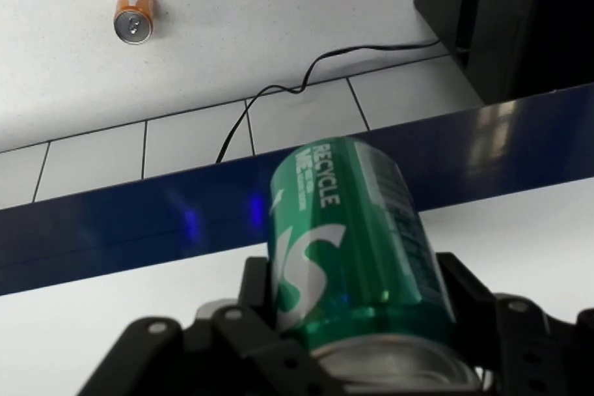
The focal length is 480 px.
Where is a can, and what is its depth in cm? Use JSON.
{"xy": [363, 308], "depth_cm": 11.8}
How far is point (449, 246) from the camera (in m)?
0.273
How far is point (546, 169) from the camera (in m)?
0.256
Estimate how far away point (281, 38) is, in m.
0.849
